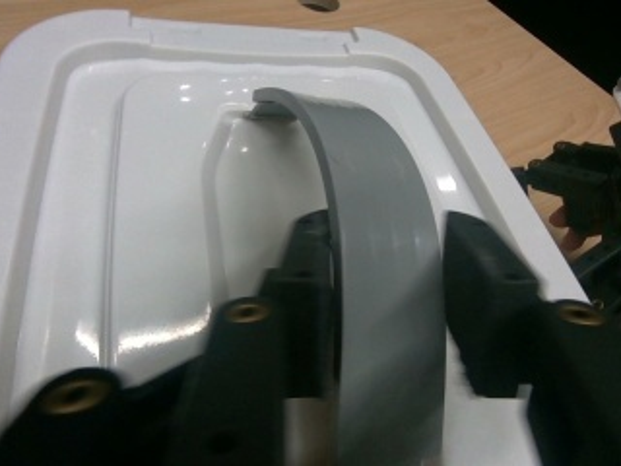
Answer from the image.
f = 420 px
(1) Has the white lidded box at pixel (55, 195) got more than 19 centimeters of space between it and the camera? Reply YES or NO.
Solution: NO
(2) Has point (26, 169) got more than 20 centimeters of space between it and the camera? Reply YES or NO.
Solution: NO
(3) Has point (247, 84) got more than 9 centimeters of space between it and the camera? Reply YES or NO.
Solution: YES
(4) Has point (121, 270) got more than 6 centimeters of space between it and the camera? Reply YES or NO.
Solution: YES
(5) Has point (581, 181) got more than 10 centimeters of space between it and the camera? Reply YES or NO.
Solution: YES
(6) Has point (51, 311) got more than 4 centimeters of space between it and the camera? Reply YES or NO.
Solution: YES
